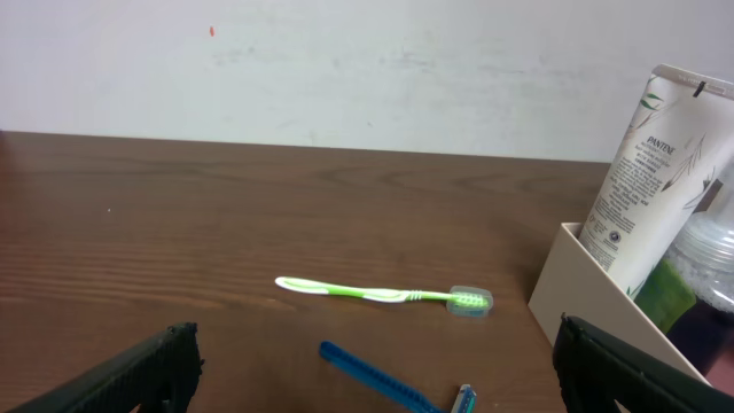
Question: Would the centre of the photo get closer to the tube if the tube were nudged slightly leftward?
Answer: yes

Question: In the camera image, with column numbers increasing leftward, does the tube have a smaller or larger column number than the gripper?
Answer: smaller

